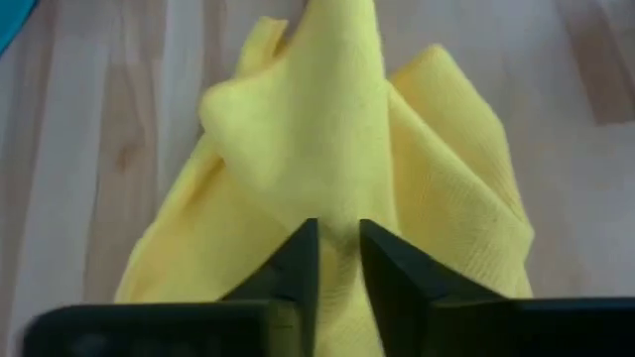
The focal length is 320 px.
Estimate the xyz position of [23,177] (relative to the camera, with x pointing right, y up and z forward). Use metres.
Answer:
(-0.190, 0.001, 0.208)

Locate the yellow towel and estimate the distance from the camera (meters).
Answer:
(341,149), 0.140 meters

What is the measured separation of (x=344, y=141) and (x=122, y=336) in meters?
0.116

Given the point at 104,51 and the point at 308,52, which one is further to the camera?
the point at 104,51

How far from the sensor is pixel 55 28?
240mm

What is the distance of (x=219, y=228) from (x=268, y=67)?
95mm

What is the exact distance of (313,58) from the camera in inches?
6.55

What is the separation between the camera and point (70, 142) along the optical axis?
210 millimetres

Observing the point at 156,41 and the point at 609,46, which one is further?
the point at 156,41

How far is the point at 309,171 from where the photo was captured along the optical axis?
0.147 meters

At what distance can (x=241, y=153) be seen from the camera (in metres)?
0.165

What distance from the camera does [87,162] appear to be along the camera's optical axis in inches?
8.01

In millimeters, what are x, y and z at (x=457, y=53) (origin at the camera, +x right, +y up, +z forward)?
(83, 73, 186)

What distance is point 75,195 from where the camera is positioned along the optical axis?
198mm

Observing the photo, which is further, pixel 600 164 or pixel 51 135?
pixel 51 135

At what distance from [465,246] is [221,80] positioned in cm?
16.8

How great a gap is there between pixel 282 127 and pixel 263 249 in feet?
0.213

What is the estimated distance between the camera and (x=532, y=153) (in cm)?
16.5
